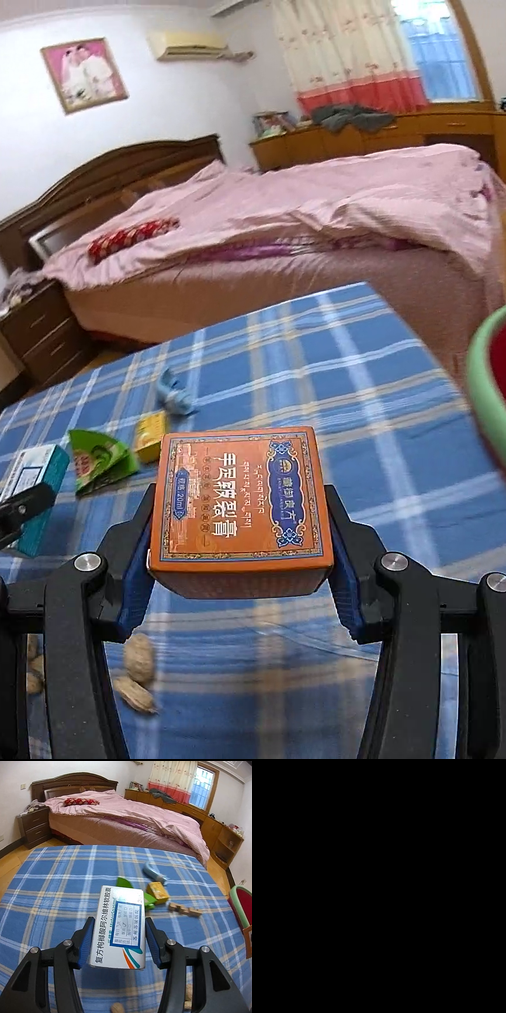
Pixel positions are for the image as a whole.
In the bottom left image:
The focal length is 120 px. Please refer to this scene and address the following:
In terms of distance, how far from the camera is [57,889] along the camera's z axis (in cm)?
19.2

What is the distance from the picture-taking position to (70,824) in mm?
1061

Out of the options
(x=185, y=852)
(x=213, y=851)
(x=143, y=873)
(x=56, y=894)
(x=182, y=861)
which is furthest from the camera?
(x=213, y=851)

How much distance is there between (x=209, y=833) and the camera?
6.820 ft

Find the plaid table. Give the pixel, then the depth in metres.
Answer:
[55, 900], 0.174 metres

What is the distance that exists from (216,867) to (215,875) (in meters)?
0.410

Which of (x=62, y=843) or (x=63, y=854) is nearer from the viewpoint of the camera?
(x=63, y=854)

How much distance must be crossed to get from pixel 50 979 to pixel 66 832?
1433 mm

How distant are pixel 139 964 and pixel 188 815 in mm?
3226

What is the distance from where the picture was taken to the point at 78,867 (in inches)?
9.46

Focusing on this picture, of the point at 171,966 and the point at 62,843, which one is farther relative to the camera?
the point at 62,843

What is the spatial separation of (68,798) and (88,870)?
1503 mm

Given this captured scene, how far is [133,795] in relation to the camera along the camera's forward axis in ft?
8.576

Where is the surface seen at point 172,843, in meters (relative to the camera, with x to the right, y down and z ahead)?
(0.316, -0.297, 0.731)

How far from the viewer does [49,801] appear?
1103mm

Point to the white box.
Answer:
(119, 928)

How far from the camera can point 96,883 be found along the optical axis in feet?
0.713

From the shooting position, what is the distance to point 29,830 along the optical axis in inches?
40.34

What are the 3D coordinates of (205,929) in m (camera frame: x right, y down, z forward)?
(0.152, 0.080, 0.180)
